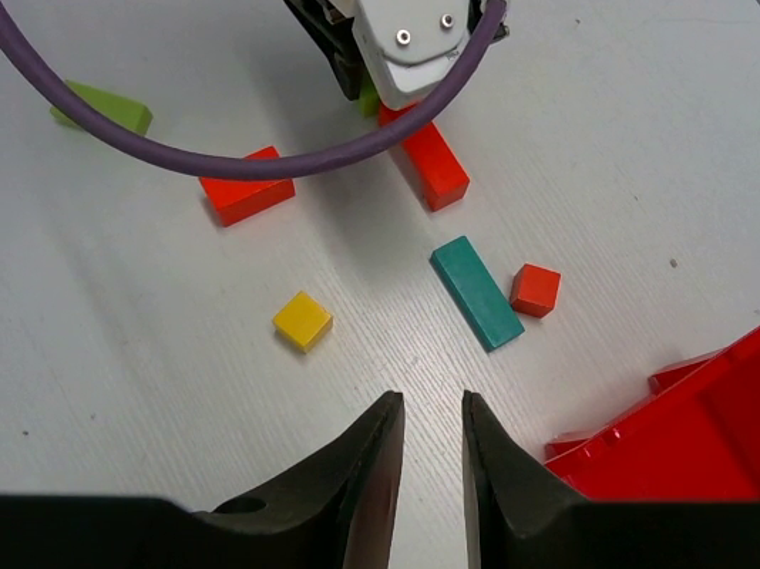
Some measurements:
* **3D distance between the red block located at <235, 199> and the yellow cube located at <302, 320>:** 0.085 metres
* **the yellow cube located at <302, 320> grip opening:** 0.027 metres
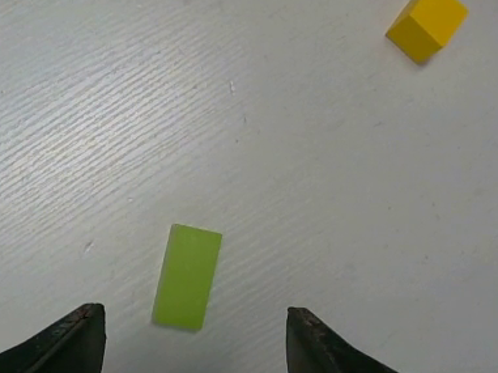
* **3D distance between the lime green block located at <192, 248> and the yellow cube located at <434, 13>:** 0.172 metres
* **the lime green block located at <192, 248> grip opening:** 0.025 metres
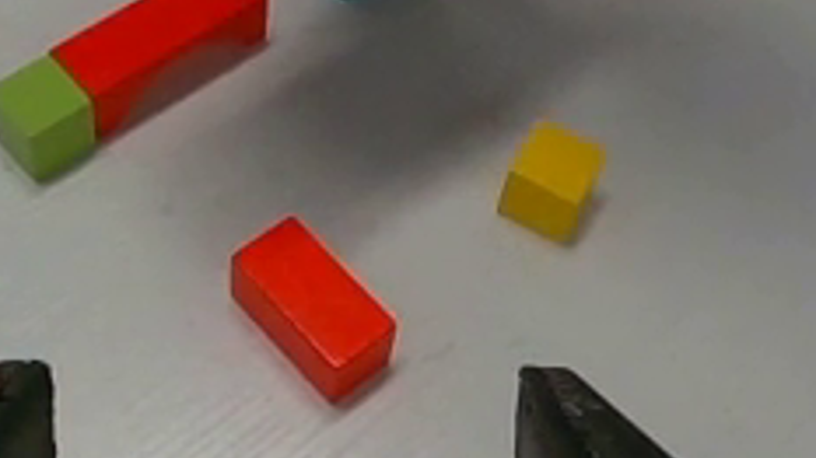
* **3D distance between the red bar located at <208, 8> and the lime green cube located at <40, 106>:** 0.069 metres
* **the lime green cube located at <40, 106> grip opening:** 0.033 metres
